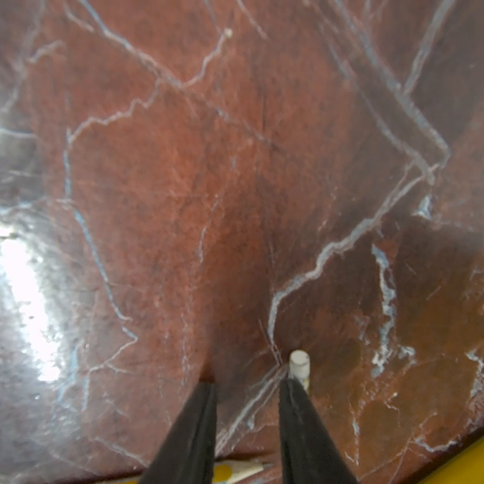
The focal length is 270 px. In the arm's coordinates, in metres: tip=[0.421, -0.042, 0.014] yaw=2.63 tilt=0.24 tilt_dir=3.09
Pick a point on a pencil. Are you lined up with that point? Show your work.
Pencil: pixel (298, 363)
Going straight down, the gripper lands at: (245, 384)
Gap right in the picture ≈ 0.020 m
Gap up in the picture ≈ 0.008 m
Picture right, in the arm's axes = (cos(yaw), sin(yaw)) = (cos(2.63), sin(2.63)) = (-0.872, 0.490)
Picture up, in the arm's axes = (-sin(yaw), cos(yaw)) = (-0.490, -0.872)
Move = gap right × picture right + gap up × picture up = 0.020 × (-0.872, 0.490) + 0.008 × (-0.490, -0.872) = (-0.021, 0.003) m
New position = tip + move = (0.421, -0.042) + (-0.021, 0.003) = (0.400, -0.039) m
Length of the move = √((-0.021)² + 0.003²) = 0.021 m
Lined up (within 0.02 m)? 0.021 ≥ 0.02, so no
